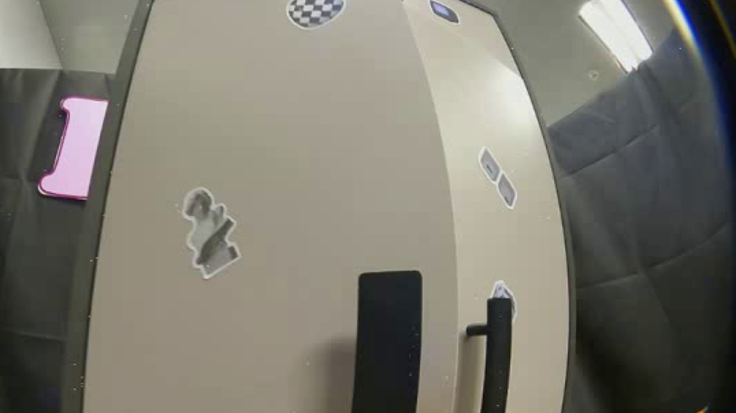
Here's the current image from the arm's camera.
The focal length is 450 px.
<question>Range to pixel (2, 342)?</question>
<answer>27.2 in</answer>
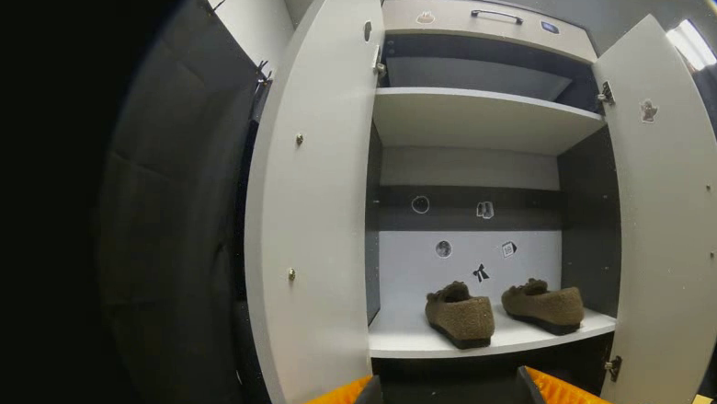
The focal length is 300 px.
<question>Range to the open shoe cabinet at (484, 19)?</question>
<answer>17.5 in</answer>
